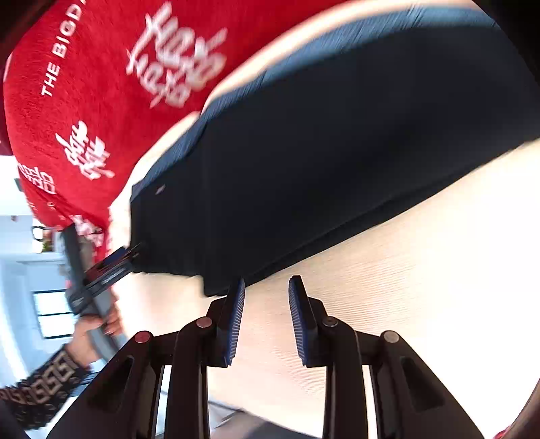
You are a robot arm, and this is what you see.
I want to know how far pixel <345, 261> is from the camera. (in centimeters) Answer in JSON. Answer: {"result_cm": 13.7}
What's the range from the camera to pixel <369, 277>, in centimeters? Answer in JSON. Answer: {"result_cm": 12.4}
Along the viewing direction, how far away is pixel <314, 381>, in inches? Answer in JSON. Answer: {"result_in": 5.6}
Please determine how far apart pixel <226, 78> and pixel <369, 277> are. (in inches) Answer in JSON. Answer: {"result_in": 11.5}
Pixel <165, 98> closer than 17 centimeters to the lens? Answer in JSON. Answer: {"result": false}
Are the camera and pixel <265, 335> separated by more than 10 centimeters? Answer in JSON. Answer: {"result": true}
